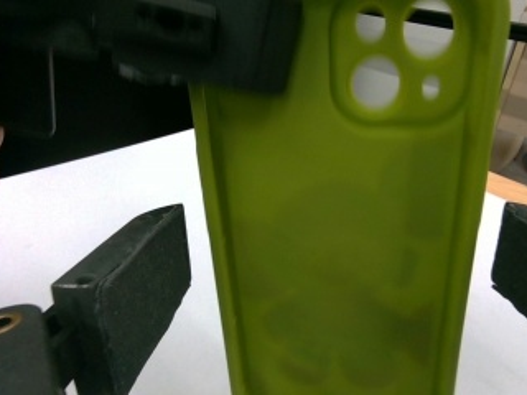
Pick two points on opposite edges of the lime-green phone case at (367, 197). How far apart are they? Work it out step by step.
Physical span ≈ 7.7 cm
Edge pixels: (205, 197), (483, 197)
Span in pixels = 483 - 205 = 278 px
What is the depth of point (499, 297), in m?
0.27
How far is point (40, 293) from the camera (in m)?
0.25
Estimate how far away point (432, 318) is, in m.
0.10
